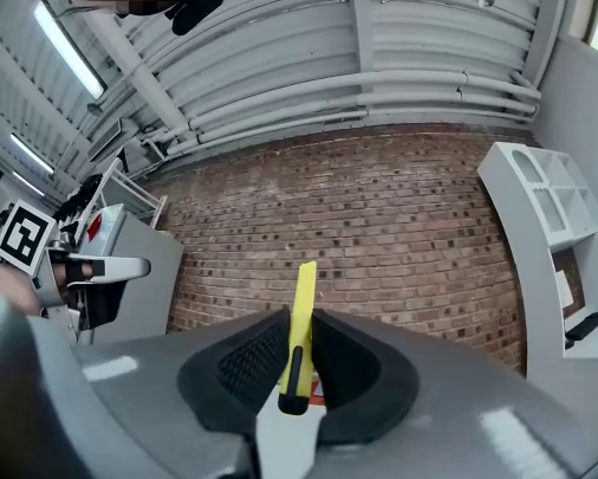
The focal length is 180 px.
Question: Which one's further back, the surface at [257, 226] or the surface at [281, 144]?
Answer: It would be the surface at [281, 144].

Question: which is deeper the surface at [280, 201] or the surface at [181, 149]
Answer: The surface at [181, 149] is deeper.

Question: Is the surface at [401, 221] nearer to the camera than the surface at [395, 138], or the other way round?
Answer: The surface at [401, 221] is closer.

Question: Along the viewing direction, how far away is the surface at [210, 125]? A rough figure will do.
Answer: It's about 1.4 m away.

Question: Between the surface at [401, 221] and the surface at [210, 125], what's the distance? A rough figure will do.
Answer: The distance is about 1.8 m.

